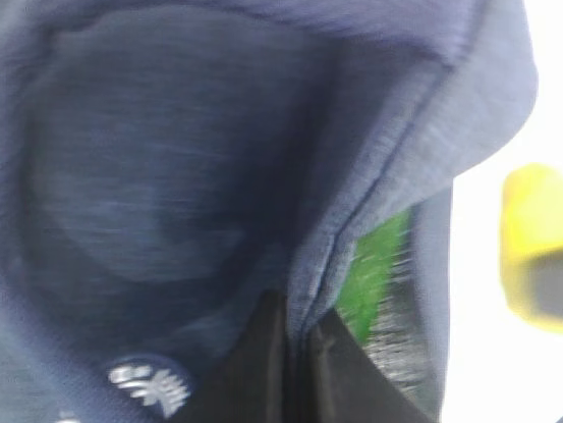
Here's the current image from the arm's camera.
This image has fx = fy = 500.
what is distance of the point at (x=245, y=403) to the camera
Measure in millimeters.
Roughly 74 mm.
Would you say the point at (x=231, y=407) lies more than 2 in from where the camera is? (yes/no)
yes
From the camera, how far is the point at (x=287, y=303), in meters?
The point at (x=287, y=303) sits about 0.109 m away.
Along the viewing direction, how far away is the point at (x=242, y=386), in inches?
It's 3.1 in away.
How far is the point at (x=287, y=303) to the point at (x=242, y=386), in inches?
Just about 1.3 in.
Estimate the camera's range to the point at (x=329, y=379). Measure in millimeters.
81 mm, roughly.
